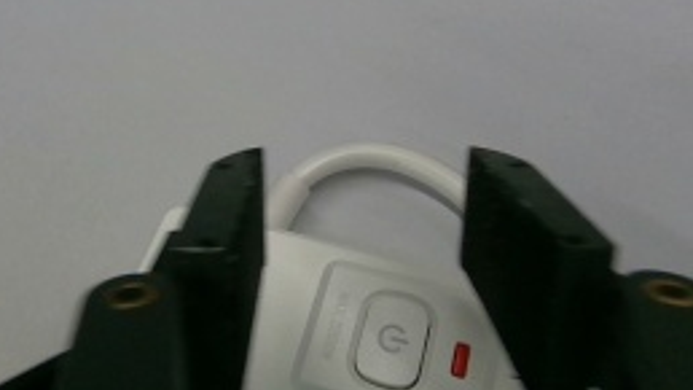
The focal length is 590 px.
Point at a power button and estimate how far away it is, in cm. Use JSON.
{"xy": [398, 318], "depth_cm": 11.9}
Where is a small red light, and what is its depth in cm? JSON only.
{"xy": [460, 356], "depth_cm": 11.3}
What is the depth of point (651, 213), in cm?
15.3
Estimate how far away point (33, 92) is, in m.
0.197
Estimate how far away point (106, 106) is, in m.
0.191
